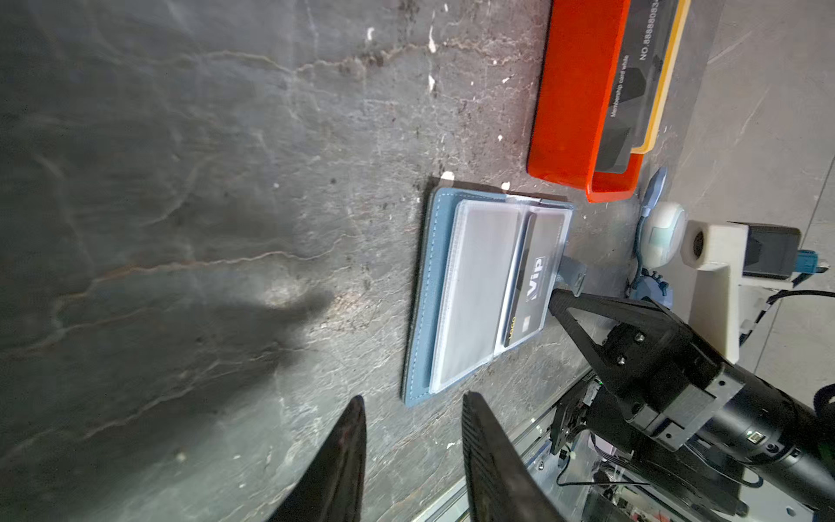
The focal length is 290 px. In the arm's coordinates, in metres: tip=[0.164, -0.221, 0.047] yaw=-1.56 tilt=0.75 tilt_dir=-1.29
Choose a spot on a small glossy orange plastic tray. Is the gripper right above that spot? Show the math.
Small glossy orange plastic tray: at (587, 24)
Spot straight below the gripper: (351, 357)
Gap right in the image ≈ 0.120 m
Gap up in the image ≈ 0.133 m
Image right, in the arm's axes = (cos(yaw), sin(yaw)) = (cos(-1.56), sin(-1.56)) = (0.011, -1.000)
Image up, in the arm's axes = (-sin(yaw), cos(yaw)) = (1.000, 0.011)
Move = gap right × image right + gap up × image up = 0.120 × (0.011, -1.000) + 0.133 × (1.000, 0.011) = (0.134, -0.119) m
New position = tip + move = (0.164, -0.221) + (0.134, -0.119) = (0.298, -0.340) m
Distance to move = √(0.134² + (-0.119)²) = 0.179 m
Lined up (within 0.02 m)? 0.179 ≥ 0.02, so no
